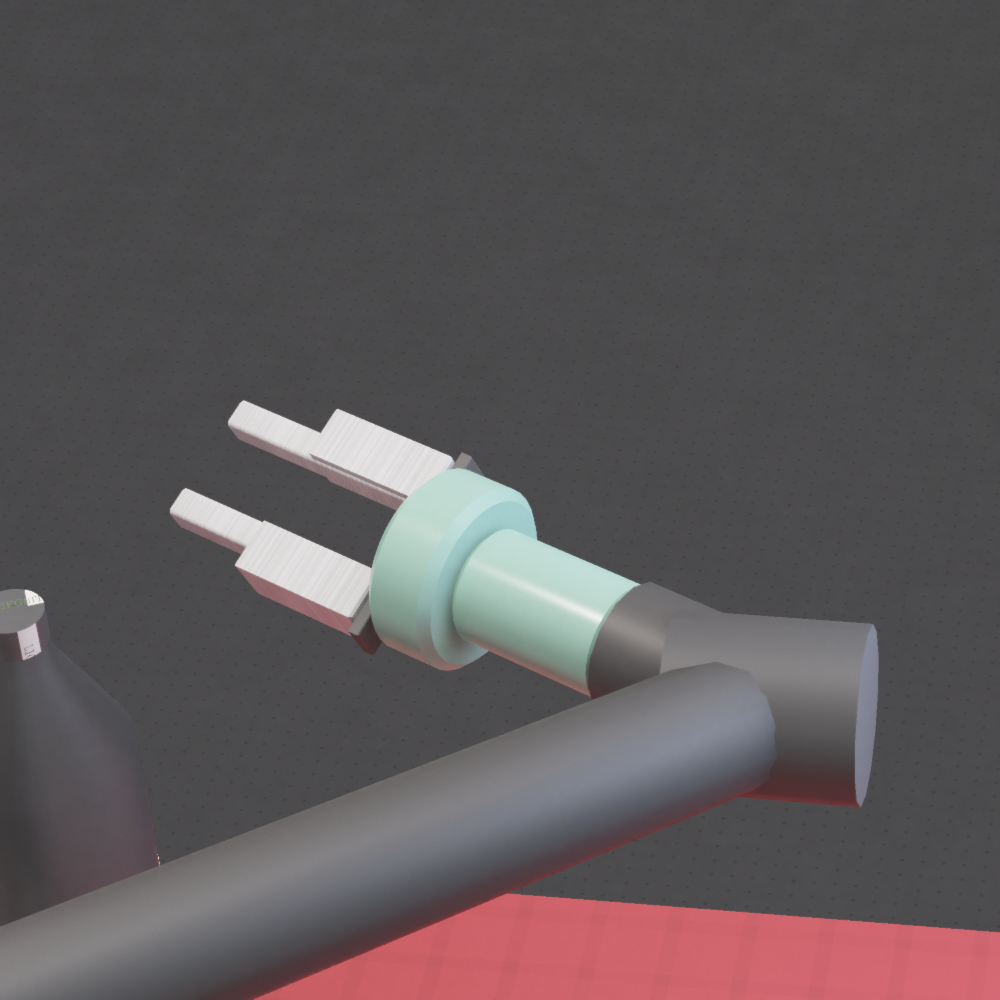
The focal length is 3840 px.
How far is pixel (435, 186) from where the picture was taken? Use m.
About 4.02 m.
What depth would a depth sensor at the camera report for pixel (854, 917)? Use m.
About 3.12 m.
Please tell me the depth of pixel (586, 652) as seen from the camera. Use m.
About 1.57 m.
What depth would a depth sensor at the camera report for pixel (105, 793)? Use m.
About 1.68 m.
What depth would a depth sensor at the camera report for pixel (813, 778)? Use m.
About 1.52 m.
